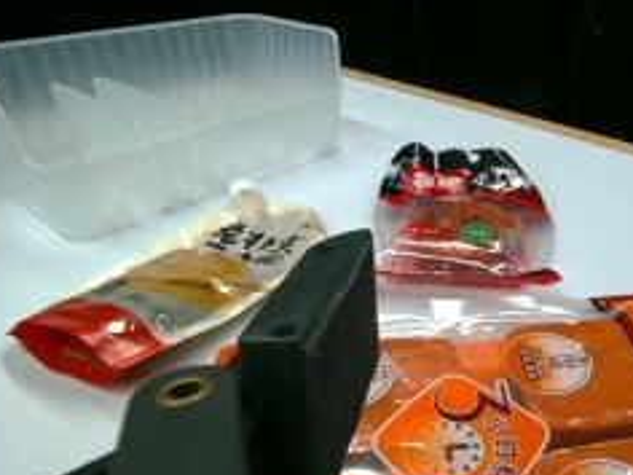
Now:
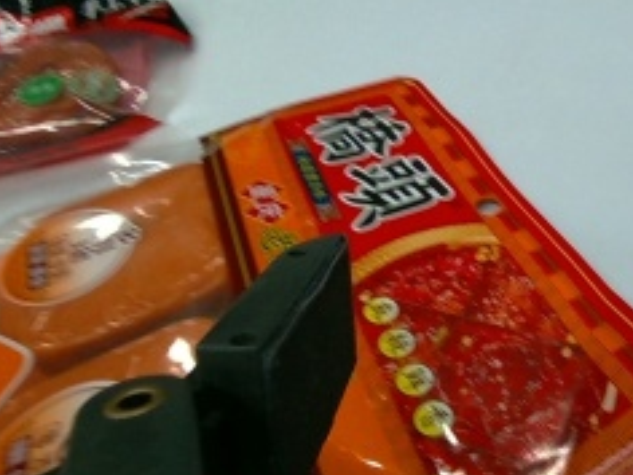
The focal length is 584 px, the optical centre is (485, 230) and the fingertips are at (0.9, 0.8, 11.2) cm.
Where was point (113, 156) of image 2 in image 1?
[516, 293]
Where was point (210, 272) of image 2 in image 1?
out of view
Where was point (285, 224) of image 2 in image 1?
out of view
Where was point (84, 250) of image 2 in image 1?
[557, 363]
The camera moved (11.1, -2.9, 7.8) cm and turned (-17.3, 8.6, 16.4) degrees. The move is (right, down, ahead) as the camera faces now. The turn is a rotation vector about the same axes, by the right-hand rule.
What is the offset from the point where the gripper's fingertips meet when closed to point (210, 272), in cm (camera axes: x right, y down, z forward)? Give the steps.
In image 1: out of view, so can't triangulate
Depth: about 15.6 cm
Right of the camera = (x - centre x) * depth / focal length = (210 - 485) * 15.6 / 584 = -7.3 cm
Down from the camera = (y - centre y) * depth / focal length = (272 - 230) * 15.6 / 584 = 1.1 cm
From the fingertips = (right, down, depth) - fingertips = (-7.3, 1.1, 15.6) - (0.9, 0.8, 11.2) = (-8.2, 0.3, 4.4) cm
Between the fingers? no
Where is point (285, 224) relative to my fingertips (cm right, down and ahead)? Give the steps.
In image 1: out of view, so can't triangulate
Depth: about 17.2 cm
Right of the camera = (x - centre x) * depth / focal length = (285 - 485) * 17.2 / 584 = -5.9 cm
Down from the camera = (y - centre y) * depth / focal length = (224 - 230) * 17.2 / 584 = -0.2 cm
From the fingertips = (right, down, depth) - fingertips = (-5.9, -0.2, 17.2) - (0.9, 0.8, 11.2) = (-6.8, -1.0, 6.0) cm
Between the fingers? no
